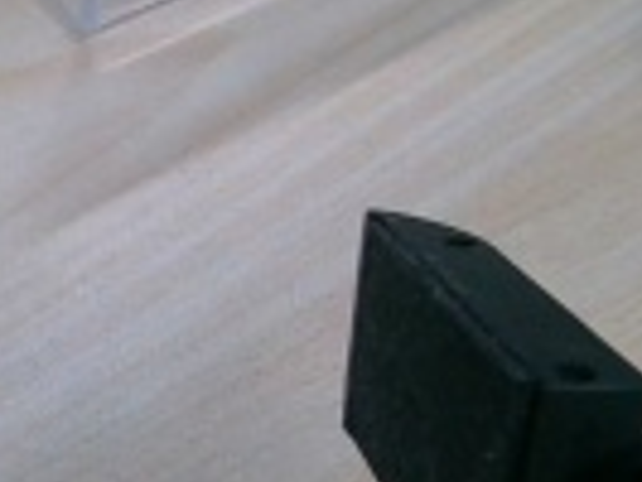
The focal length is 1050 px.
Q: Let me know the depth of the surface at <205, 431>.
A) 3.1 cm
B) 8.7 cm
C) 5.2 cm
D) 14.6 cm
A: D
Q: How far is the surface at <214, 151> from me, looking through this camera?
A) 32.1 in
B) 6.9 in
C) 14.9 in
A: B
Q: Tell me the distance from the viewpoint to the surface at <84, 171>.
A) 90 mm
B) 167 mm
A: B
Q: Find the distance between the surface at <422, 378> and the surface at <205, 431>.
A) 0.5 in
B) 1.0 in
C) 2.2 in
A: C
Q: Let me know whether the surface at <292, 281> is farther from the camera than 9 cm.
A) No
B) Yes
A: B
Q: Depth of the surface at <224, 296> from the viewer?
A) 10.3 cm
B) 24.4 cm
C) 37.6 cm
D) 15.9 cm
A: D
